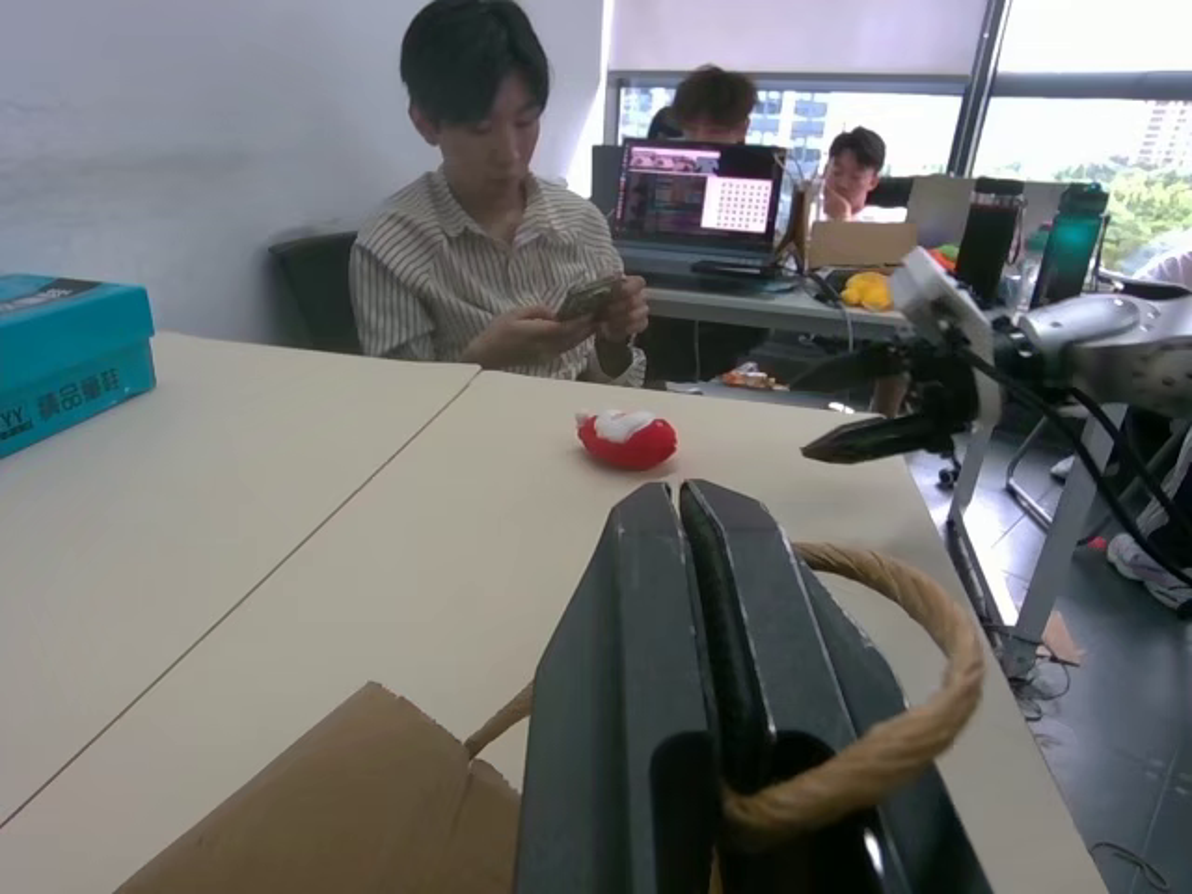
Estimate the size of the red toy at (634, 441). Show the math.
Real span ≈ 7.7 cm
Opposite edges: (582, 441), (677, 441)
Span in the image = 677 − 582 = 95 px
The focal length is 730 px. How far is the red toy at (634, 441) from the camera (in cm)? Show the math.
Depth = focal length × real span ÷ span in the image = 730 × 7.7 ÷ 95 = 59.2 cm
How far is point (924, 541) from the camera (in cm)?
45.4
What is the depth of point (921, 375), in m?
0.464
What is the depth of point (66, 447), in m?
0.591
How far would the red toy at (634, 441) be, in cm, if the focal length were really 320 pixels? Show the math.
Depth = focal length × real span ÷ span in the image = 320 × 7.7 ÷ 95 = 25.9 cm
